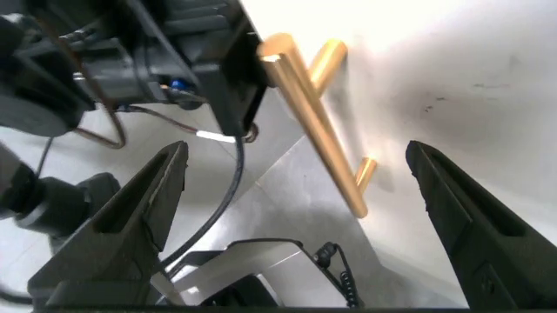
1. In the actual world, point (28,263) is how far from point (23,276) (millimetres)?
approx. 37 mm
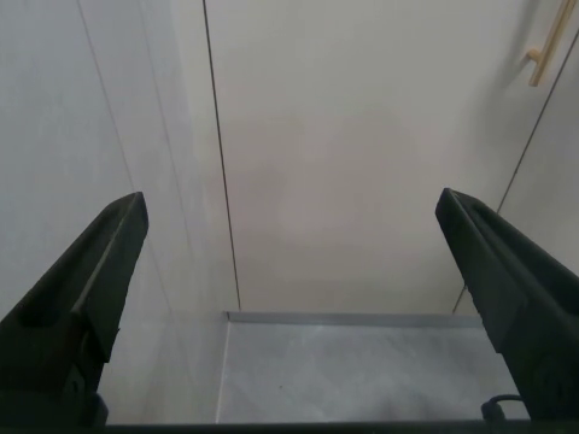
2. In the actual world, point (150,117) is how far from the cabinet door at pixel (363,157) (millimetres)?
approx. 304 mm
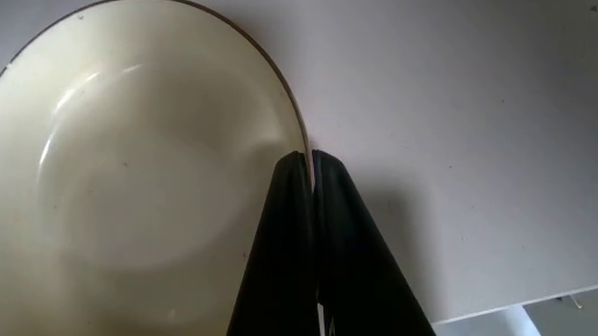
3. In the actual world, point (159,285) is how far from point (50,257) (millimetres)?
approx. 53 mm
